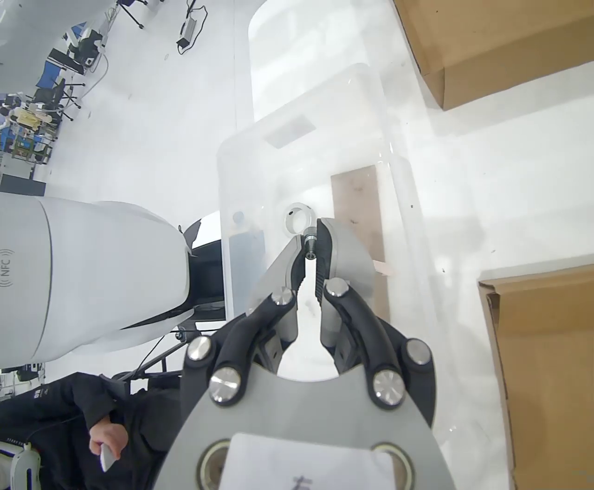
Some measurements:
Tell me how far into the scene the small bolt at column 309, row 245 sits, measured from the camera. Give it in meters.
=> Approximately 0.124 m.
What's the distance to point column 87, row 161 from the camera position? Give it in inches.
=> Approximately 101.4 in.
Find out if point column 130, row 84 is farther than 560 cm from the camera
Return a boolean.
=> False
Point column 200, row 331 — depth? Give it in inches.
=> Approximately 35.2 in.
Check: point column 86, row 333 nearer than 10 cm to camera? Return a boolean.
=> False
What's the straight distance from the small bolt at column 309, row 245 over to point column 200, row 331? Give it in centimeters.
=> Approximately 97.3 cm.
